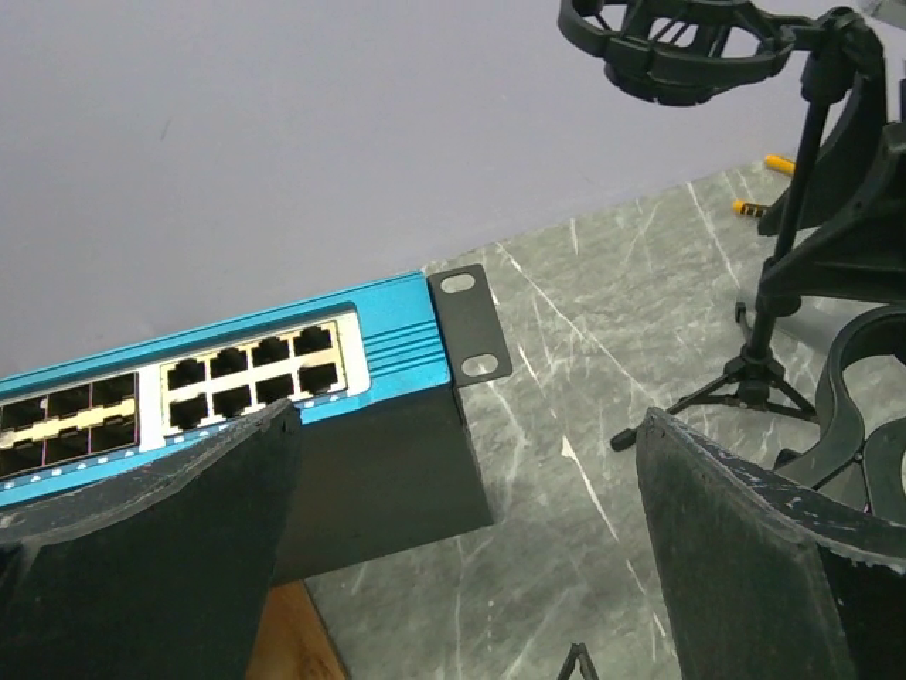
- I want to know the distance between the gripper fingertips and the stand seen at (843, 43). Use centimetres.
- Around 26.9 cm
